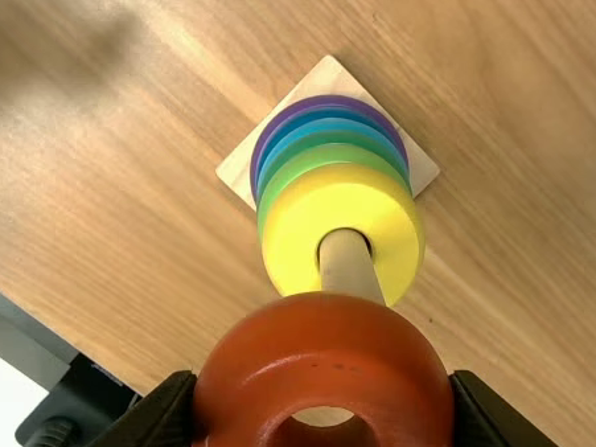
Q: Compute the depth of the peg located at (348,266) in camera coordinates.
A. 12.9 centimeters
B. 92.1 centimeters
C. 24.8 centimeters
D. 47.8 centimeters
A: A. 12.9 centimeters
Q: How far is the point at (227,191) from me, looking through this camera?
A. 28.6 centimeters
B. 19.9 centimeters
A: A. 28.6 centimeters
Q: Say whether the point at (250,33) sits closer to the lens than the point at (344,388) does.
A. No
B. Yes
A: A. No
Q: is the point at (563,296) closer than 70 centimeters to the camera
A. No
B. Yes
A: B. Yes
